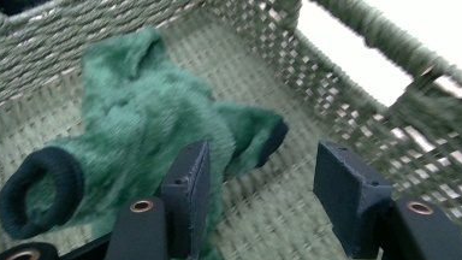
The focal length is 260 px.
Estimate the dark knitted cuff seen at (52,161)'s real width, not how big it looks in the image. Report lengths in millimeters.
Close to 41 millimetres.
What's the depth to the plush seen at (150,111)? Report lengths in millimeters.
Close to 145 millimetres.
